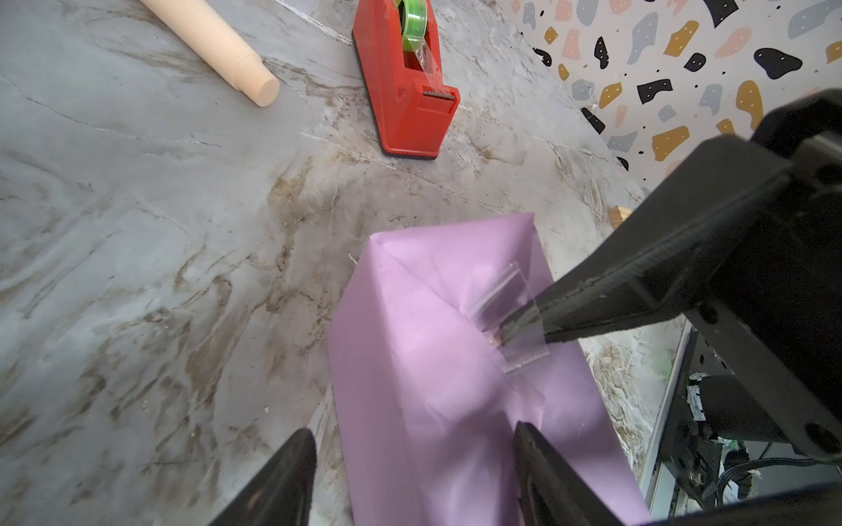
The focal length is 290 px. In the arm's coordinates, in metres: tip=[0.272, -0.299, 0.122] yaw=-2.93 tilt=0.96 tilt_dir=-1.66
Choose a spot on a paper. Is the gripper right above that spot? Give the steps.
Paper: at (431, 406)
Going straight down, the gripper lands at: (412, 448)
Gap right in the picture ≈ -0.001 m
Gap up in the picture ≈ 0.011 m
Picture right, in the arm's axes = (cos(yaw), sin(yaw)) = (cos(-2.93), sin(-2.93)) = (-0.978, -0.210)
Picture up, in the arm's axes = (-sin(yaw), cos(yaw)) = (0.210, -0.978)
Move = gap right × picture right + gap up × picture up = -0.001 × (-0.978, -0.210) + 0.011 × (0.210, -0.978) = (0.003, -0.011) m
New position = tip + move = (0.272, -0.299) + (0.003, -0.011) = (0.275, -0.310) m
Length of the move = √(0.003² + (-0.011)²) = 0.011 m
Lined up (within 0.02 m)? 0.011 < 0.02, so yes
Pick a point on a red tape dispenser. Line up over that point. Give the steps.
Red tape dispenser: at (396, 28)
Going straight down, the gripper lands at: (412, 448)
Gap right in the picture ≈ 0.003 m
Gap up in the picture ≈ 0.296 m
Picture right, in the arm's axes = (cos(yaw), sin(yaw)) = (cos(-2.93), sin(-2.93)) = (-0.978, -0.210)
Picture up, in the arm's axes = (-sin(yaw), cos(yaw)) = (0.210, -0.978)
Move = gap right × picture right + gap up × picture up = 0.003 × (-0.978, -0.210) + 0.296 × (0.210, -0.978) = (0.059, -0.290) m
New position = tip + move = (0.272, -0.299) + (0.059, -0.290) = (0.331, -0.589) m
Length of the move = √(0.059² + (-0.290)²) = 0.296 m
Lined up to begin with (within 0.02 m)? 0.296 ≥ 0.02, so no
